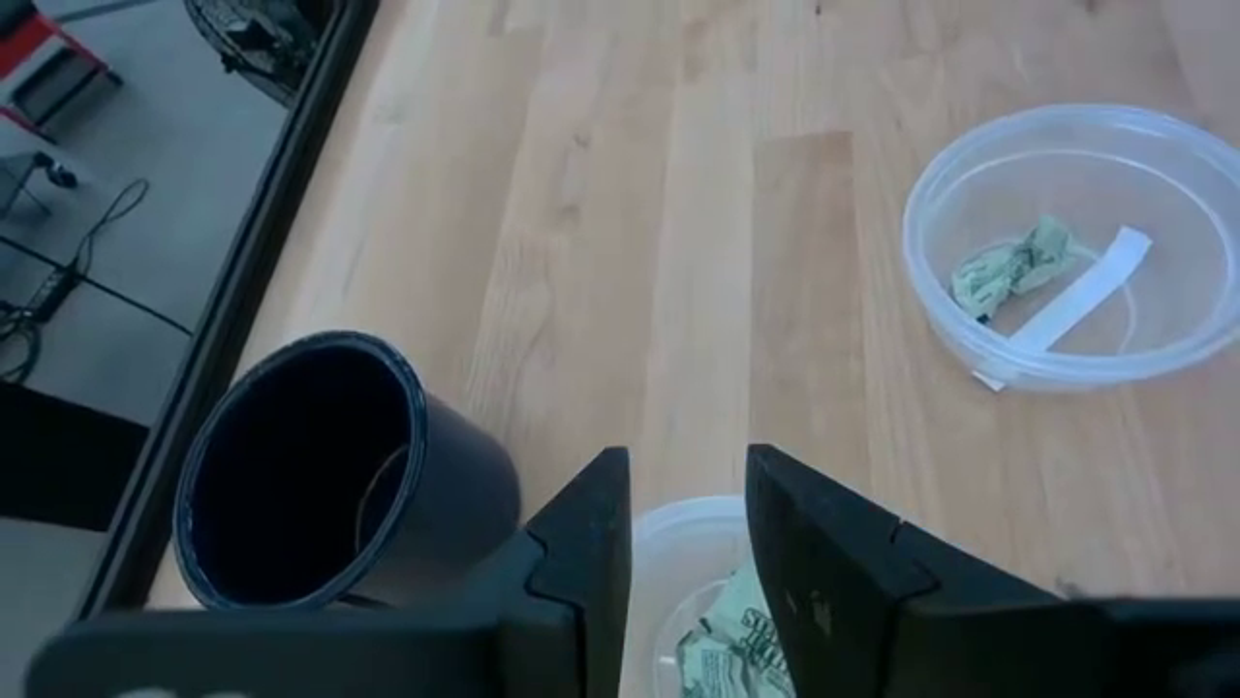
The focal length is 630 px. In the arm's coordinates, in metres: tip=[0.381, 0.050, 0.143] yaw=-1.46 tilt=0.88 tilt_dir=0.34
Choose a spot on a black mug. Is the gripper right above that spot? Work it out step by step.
Black mug: pixel (318, 475)
Spot straight below the gripper: (758, 592)
Gap right in the picture ≈ -0.182 m
Gap up in the picture ≈ 0.050 m
Picture right, in the arm's axes = (cos(yaw), sin(yaw)) = (cos(-1.46), sin(-1.46)) = (0.111, -0.994)
Picture up, in the arm's axes = (-sin(yaw), cos(yaw)) = (0.994, 0.111)
Move = gap right × picture right + gap up × picture up = -0.182 × (0.111, -0.994) + 0.050 × (0.994, 0.111) = (0.029, 0.186) m
Goal = tip + move = (0.381, 0.050) + (0.029, 0.186) = (0.410, 0.236) m
Distance to move = √(0.029² + 0.186²) = 0.188 m
Lined up (within 0.02 m)? 0.188 ≥ 0.02, so no
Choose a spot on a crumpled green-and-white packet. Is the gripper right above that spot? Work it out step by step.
Crumpled green-and-white packet: pixel (1023, 260)
Spot straight below the gripper: (758, 592)
Gap right in the picture ≈ 0.119 m
Gap up in the picture ≈ 0.118 m
Picture right, in the arm's axes = (cos(yaw), sin(yaw)) = (cos(-1.46), sin(-1.46)) = (0.111, -0.994)
Picture up, in the arm's axes = (-sin(yaw), cos(yaw)) = (0.994, 0.111)
Move = gap right × picture right + gap up × picture up = 0.119 × (0.111, -0.994) + 0.118 × (0.994, 0.111) = (0.131, -0.105) m
Goal = tip + move = (0.381, 0.050) + (0.131, -0.105) = (0.512, -0.055) m
Distance to move = √(0.131² + (-0.105)²) = 0.168 m
Lined up (within 0.02 m)? 0.168 ≥ 0.02, so no
